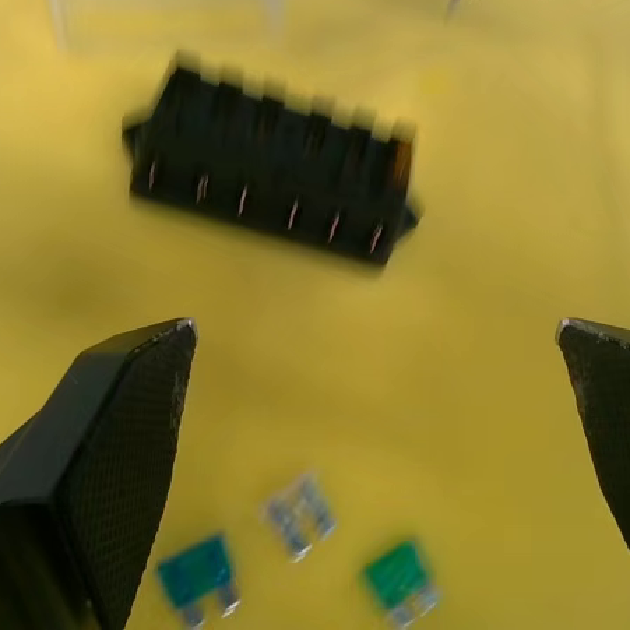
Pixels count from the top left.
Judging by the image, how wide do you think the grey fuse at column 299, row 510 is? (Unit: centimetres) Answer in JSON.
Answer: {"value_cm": 1.6}
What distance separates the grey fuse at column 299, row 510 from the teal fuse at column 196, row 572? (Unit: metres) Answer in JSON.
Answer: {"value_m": 0.031}
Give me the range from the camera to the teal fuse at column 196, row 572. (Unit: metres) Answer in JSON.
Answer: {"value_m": 0.139}
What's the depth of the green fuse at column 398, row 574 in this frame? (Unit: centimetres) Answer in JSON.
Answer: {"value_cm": 15.0}
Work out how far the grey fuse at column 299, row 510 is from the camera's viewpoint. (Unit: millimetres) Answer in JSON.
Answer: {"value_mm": 152}
